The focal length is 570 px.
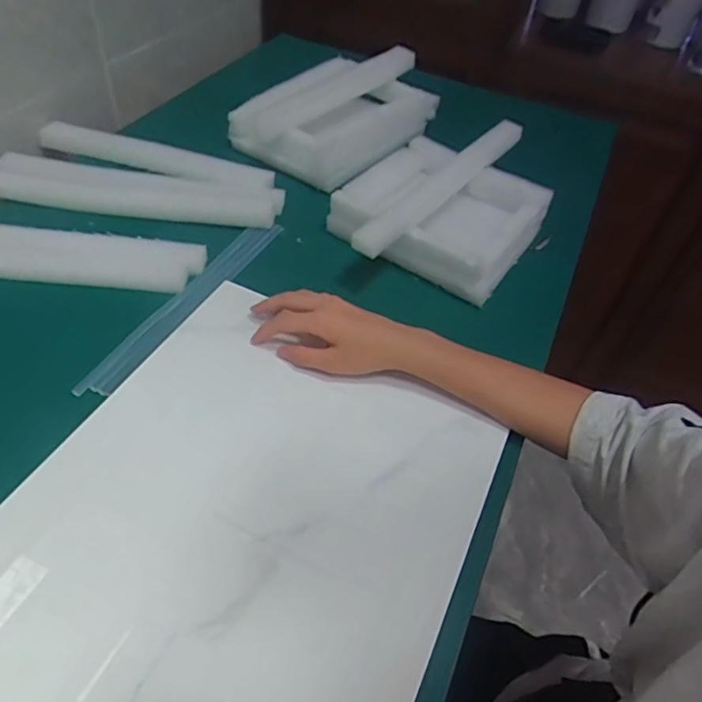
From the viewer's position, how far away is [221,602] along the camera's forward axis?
1.188 feet

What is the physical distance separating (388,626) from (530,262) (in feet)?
1.466

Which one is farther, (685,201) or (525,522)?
(525,522)

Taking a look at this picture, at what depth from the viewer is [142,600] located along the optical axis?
1.175 feet

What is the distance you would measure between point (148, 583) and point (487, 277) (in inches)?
15.65

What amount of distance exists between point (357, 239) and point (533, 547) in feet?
3.007

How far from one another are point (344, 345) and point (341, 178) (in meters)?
0.299

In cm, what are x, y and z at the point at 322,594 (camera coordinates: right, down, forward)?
(-1.9, 16.1, 37.7)

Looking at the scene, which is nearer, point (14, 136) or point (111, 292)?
point (111, 292)

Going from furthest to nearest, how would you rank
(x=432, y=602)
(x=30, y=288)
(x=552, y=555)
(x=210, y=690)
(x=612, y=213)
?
(x=552, y=555) > (x=612, y=213) > (x=30, y=288) > (x=432, y=602) > (x=210, y=690)

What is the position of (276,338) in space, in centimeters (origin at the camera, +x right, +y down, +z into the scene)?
(-6.5, -1.1, 49.5)

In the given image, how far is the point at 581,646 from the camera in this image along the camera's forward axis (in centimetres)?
56.7

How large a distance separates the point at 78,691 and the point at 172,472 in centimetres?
14.3

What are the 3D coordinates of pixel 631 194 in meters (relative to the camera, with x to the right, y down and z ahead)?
(0.469, -0.262, 0.957)

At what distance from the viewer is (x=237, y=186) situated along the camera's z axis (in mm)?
656

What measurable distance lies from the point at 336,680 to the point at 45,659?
17.0 centimetres

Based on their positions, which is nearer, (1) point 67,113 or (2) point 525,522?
(1) point 67,113

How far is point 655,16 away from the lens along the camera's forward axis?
3.129ft

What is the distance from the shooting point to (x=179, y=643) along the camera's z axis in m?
0.344

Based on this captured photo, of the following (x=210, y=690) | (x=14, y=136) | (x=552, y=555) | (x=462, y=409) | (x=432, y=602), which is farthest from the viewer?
(x=552, y=555)

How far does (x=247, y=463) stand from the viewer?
42.1 centimetres

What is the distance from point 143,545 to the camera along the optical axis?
383 mm

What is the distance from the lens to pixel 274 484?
41.5cm
